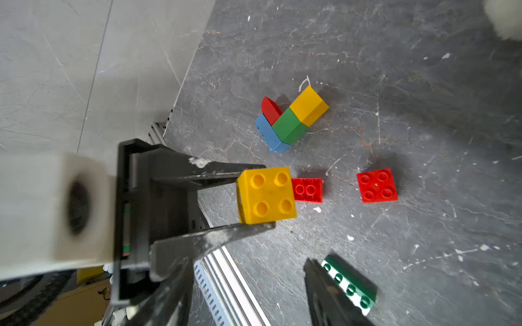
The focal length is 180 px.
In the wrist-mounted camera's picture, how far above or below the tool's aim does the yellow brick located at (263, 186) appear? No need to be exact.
1 inch up.
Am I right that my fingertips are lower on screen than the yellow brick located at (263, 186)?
Yes.
